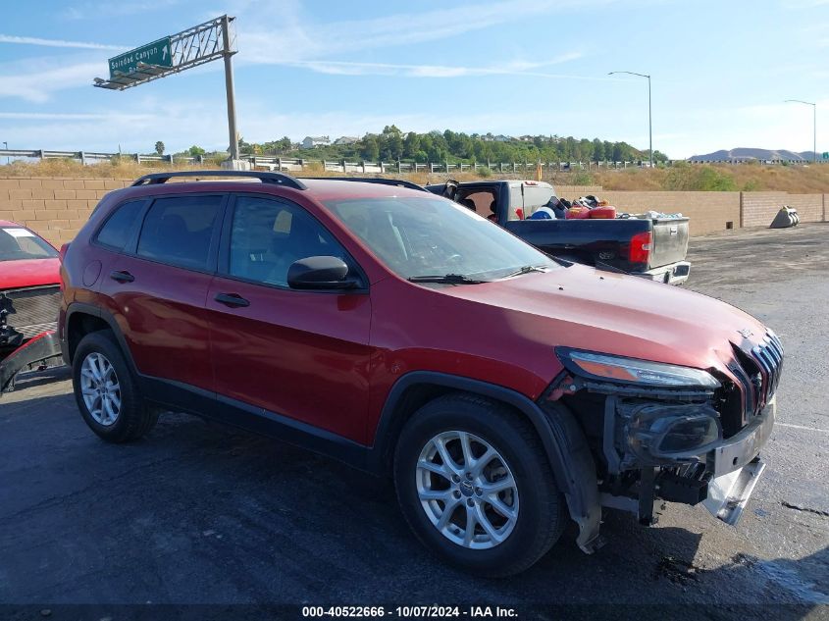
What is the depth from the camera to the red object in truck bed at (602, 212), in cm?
930.5
